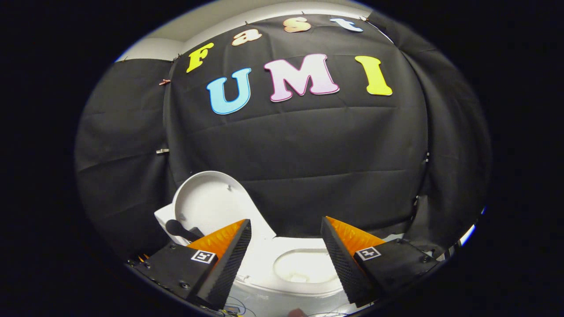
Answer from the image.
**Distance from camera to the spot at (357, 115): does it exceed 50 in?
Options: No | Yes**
No

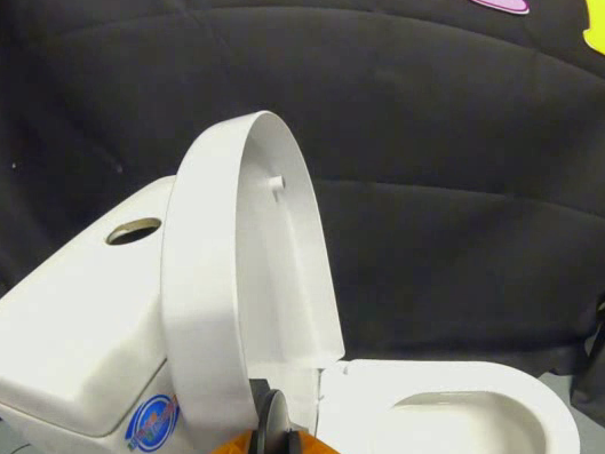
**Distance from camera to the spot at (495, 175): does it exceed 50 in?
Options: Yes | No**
No

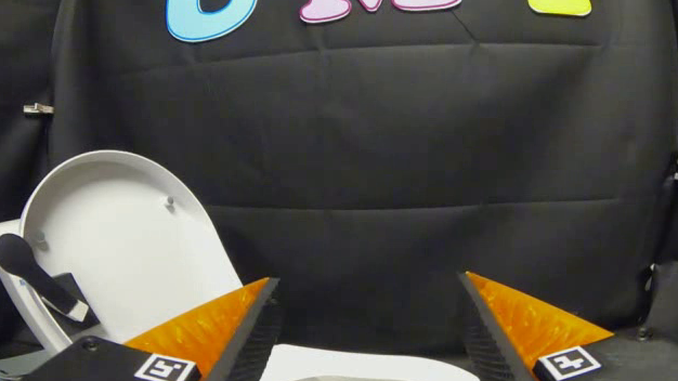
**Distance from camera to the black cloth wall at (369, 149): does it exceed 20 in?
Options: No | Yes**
Yes

